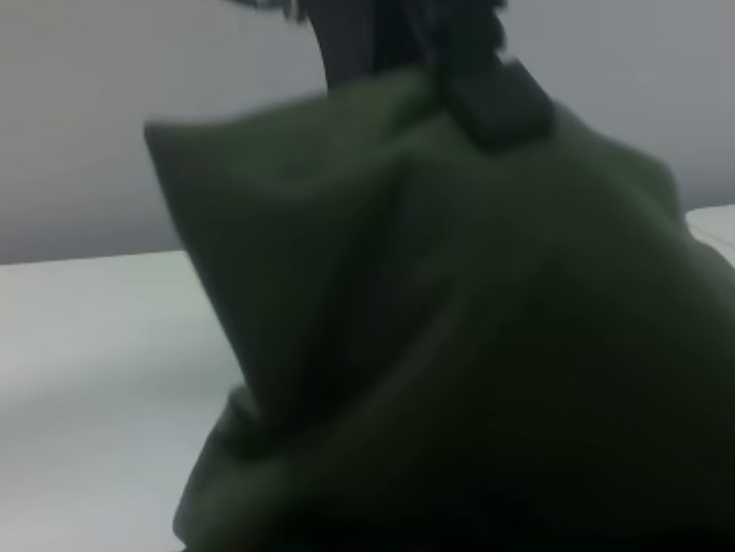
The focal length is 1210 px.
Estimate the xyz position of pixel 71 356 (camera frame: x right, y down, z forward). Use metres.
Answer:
(-0.148, 0.040, 0.612)

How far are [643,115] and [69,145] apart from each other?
0.409 meters

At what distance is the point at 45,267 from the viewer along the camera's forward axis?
0.748 meters

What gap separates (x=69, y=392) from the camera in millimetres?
568

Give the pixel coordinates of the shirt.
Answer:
[541,408]

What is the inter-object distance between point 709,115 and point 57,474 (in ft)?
1.966

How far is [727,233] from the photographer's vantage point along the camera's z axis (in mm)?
810

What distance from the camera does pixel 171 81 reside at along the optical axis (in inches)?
31.76

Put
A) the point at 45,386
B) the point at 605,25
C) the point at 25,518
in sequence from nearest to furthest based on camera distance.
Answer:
the point at 25,518
the point at 45,386
the point at 605,25

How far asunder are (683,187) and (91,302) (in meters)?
0.467

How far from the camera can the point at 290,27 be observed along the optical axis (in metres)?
0.818

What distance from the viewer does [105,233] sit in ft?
2.702

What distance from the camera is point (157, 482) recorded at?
1.579 ft

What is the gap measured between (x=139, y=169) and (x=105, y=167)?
0.022 metres

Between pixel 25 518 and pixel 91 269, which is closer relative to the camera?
pixel 25 518

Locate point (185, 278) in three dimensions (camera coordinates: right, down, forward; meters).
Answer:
(-0.108, 0.001, 0.728)

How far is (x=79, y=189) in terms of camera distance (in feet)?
2.661

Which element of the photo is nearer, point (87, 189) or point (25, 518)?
point (25, 518)
